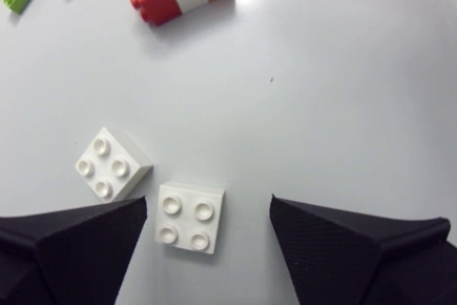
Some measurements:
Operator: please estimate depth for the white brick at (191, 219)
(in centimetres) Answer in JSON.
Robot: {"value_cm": 11.0}
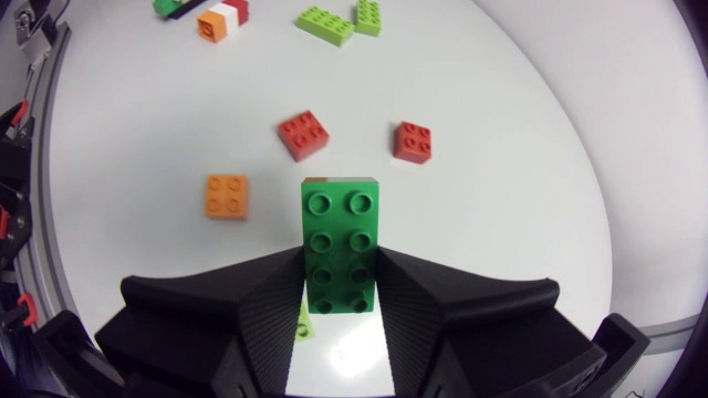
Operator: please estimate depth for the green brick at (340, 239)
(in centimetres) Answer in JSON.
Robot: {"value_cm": 10.1}
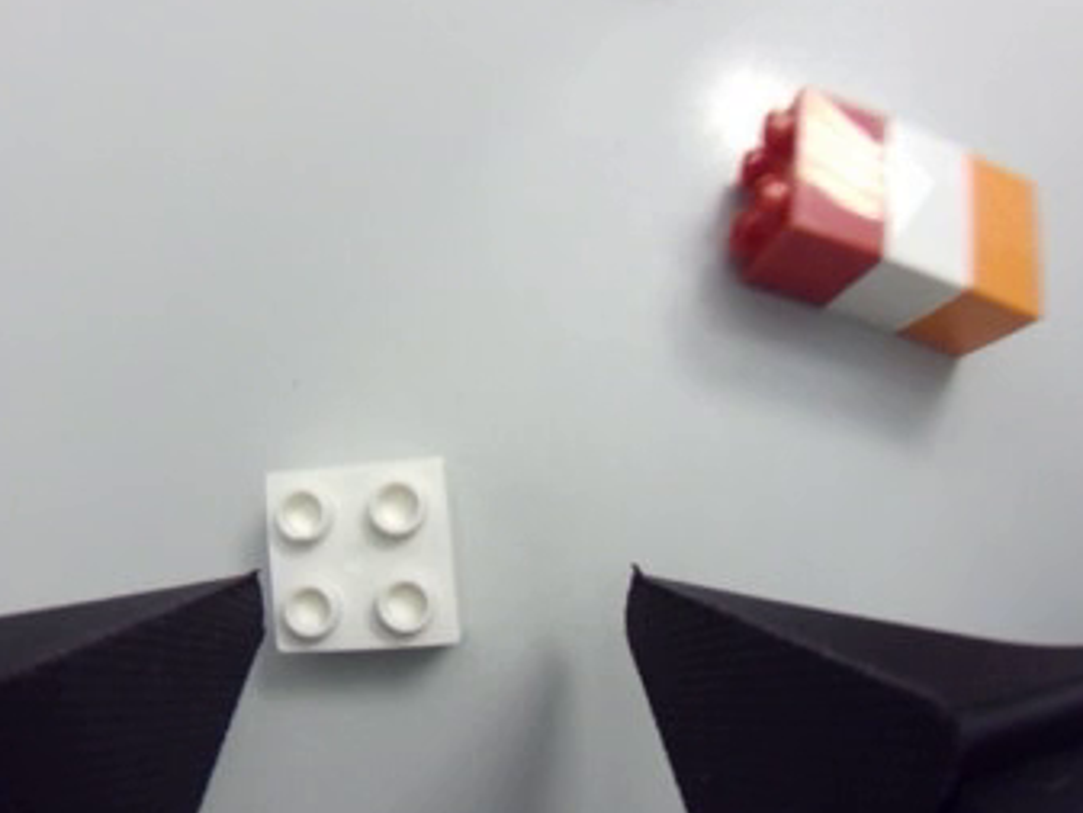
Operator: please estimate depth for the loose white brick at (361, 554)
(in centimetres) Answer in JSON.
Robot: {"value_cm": 11.8}
